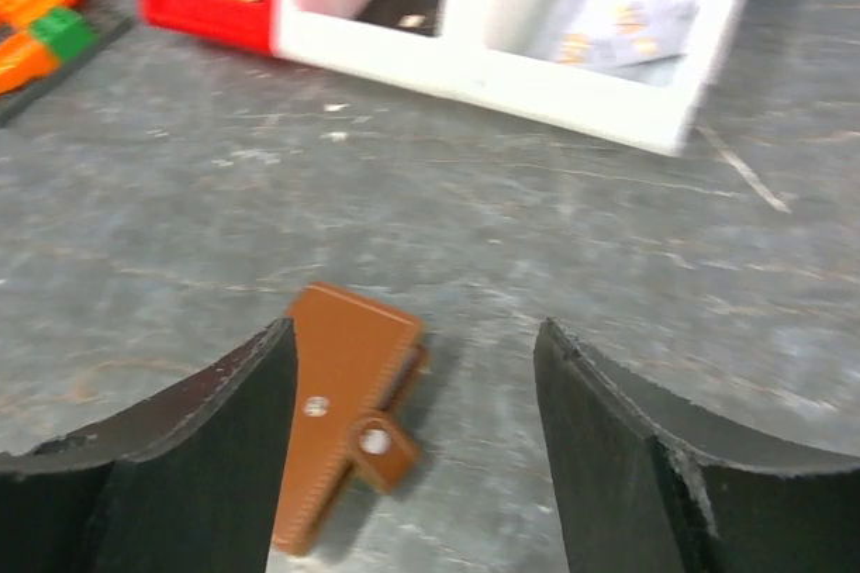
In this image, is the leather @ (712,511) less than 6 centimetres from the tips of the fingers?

no

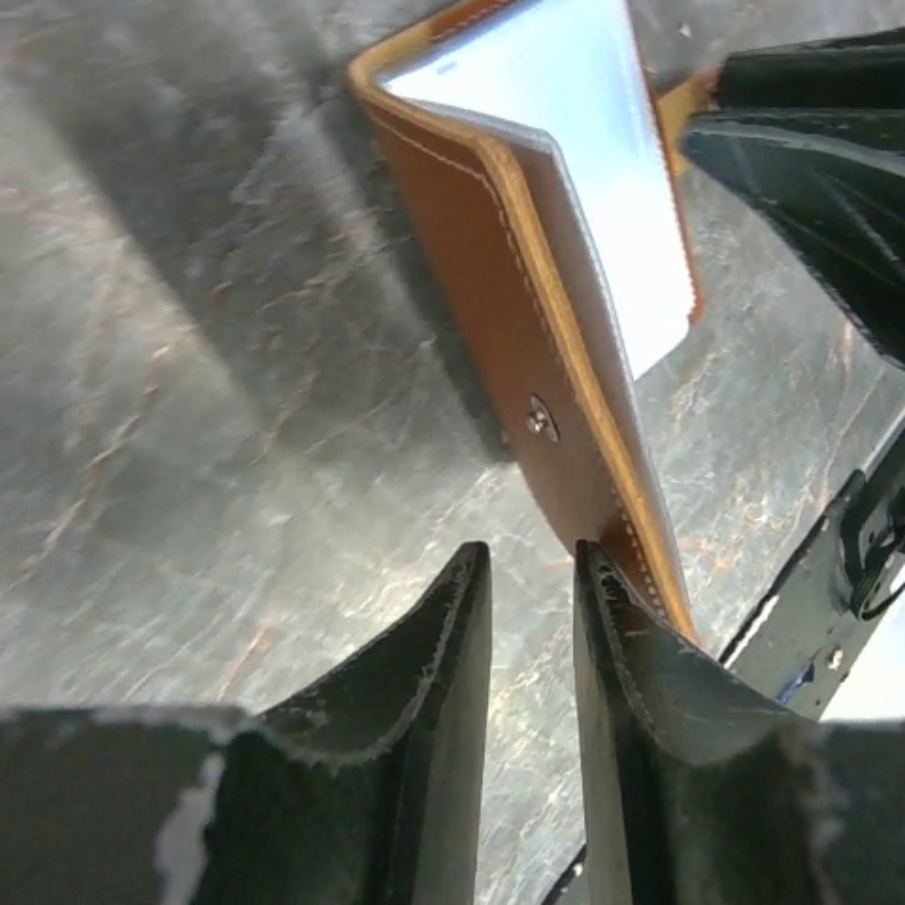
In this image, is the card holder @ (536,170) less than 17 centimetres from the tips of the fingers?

yes

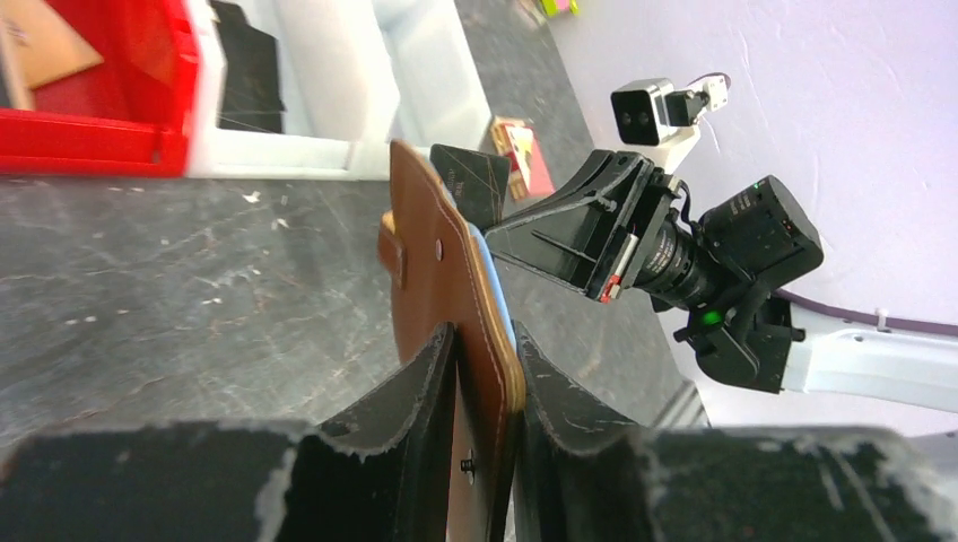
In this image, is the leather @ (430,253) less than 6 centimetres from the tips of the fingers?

yes

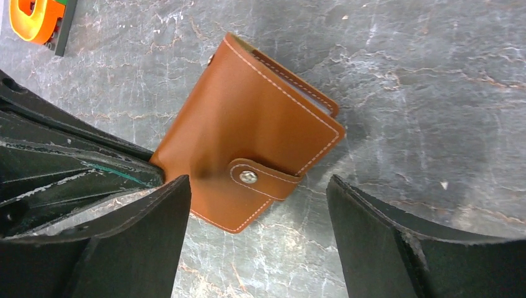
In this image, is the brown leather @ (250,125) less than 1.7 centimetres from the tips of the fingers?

no

